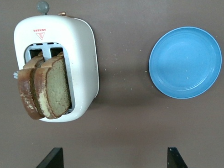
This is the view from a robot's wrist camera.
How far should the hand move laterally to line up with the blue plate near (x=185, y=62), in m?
Right: 0.176 m.
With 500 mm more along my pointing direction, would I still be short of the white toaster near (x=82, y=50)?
No.
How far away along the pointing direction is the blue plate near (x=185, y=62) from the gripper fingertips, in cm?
~34.3 cm.
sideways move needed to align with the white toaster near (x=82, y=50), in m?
Left: 0.081 m.
